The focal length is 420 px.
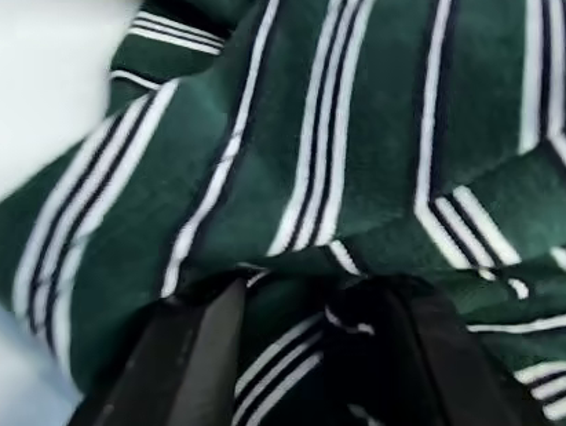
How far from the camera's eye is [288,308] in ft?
0.304

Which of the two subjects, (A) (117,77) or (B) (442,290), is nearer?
(B) (442,290)

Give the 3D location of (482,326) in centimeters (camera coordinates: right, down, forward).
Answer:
(4.6, 2.6, 9.1)

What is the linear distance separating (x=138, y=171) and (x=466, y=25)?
73mm

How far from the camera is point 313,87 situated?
9.4 cm

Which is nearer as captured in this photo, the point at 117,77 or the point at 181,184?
the point at 181,184

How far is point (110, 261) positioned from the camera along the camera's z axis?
8.3cm

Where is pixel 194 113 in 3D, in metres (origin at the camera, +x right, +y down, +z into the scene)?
(-0.020, -0.022, 0.098)

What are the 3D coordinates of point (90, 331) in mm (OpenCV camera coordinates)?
(-35, 22, 79)

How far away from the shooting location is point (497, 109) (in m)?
0.076

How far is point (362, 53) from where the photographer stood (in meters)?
0.091

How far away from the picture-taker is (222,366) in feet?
0.252

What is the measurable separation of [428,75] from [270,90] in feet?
0.118

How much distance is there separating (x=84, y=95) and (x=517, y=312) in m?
0.130

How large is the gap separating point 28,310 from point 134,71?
3.11 inches

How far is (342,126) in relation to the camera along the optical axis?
88 mm

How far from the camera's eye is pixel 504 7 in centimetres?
8.0

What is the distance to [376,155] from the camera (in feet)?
0.273

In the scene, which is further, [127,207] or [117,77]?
[117,77]

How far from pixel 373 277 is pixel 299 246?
0.017 metres

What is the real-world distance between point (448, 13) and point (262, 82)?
43 millimetres
